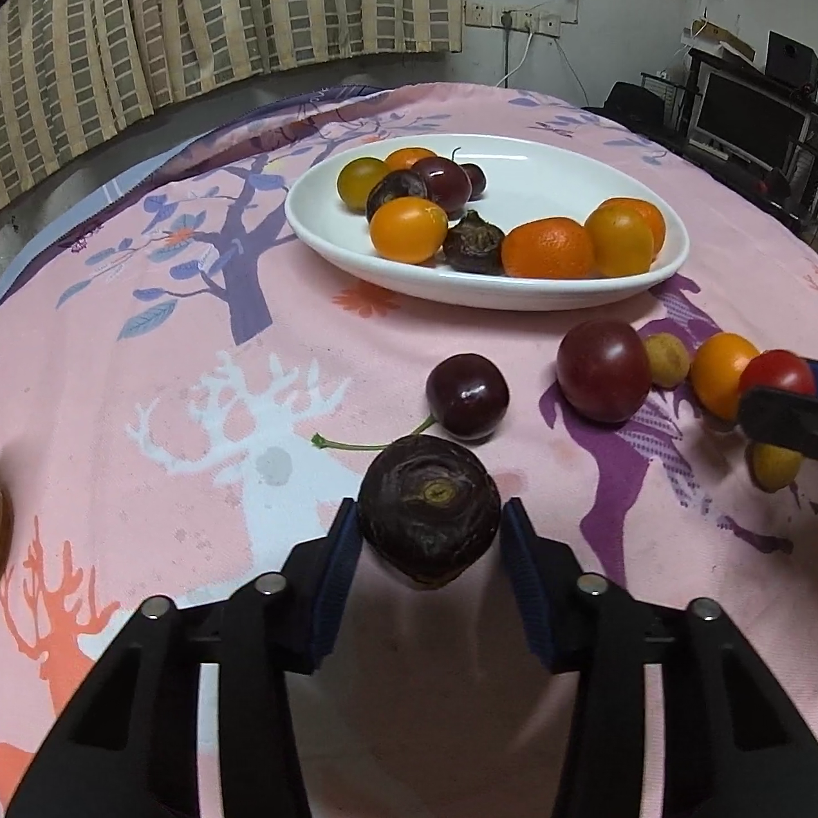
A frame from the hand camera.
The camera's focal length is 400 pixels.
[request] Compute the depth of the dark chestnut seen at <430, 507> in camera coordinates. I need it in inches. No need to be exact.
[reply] 4 inches
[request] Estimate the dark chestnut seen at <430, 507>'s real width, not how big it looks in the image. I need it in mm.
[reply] 42 millimetres
